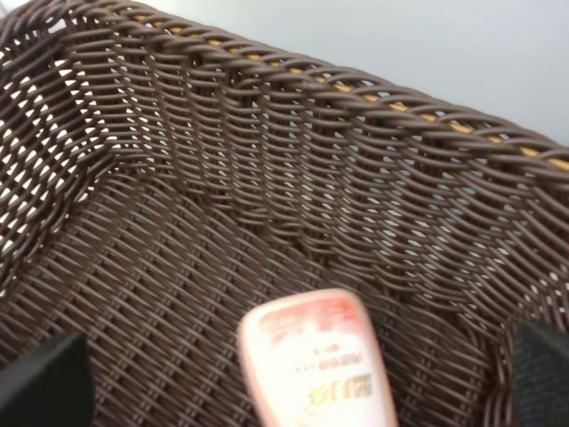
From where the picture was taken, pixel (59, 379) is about 0.105 metres away.
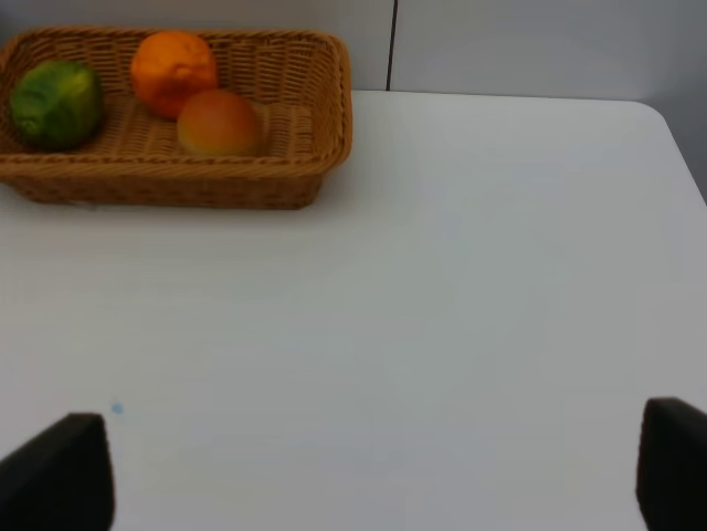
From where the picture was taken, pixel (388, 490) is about 0.387 metres away.
